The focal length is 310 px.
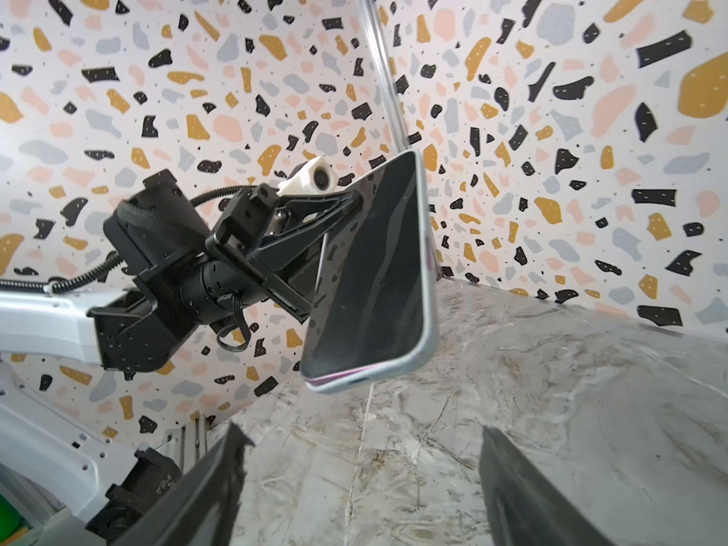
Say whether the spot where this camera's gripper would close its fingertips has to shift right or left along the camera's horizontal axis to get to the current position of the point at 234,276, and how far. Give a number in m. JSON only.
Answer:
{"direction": "left", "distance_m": 0.104}

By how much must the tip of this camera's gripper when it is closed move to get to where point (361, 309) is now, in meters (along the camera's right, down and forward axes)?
(0.000, -0.033, 0.055)

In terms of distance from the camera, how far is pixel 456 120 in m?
0.70

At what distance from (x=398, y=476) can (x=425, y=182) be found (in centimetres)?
39.8

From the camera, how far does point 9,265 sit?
0.54 meters

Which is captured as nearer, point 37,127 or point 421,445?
point 421,445

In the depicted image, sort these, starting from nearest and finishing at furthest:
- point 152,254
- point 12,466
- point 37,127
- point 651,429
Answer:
1. point 152,254
2. point 12,466
3. point 651,429
4. point 37,127

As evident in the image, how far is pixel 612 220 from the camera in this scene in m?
0.53

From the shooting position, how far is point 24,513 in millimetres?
554

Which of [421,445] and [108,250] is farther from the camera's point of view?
[108,250]

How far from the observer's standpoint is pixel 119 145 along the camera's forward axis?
59.4cm

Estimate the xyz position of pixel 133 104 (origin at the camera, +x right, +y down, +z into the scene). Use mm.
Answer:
(-456, -311, 599)

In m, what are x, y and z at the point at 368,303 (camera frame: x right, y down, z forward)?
(0.002, 0.014, 0.148)

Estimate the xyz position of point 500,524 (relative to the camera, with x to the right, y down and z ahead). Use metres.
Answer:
(0.037, 0.063, 0.082)

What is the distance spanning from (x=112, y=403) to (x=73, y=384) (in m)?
0.08

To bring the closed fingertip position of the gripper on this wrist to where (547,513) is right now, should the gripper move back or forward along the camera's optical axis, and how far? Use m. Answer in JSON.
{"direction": "back", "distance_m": 0.032}

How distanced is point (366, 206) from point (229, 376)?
2.224 feet

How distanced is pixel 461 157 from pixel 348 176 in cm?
29.0

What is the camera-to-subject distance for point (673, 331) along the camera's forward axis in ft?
1.62

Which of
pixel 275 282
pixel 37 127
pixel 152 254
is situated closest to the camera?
pixel 275 282

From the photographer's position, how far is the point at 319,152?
2.558 feet

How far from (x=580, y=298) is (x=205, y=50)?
923mm

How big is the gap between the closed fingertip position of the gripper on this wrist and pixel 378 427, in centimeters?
46.1

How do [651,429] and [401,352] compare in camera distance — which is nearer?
[401,352]

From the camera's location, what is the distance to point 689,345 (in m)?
0.46

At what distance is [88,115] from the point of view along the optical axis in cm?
56.8

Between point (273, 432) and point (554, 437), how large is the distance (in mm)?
468
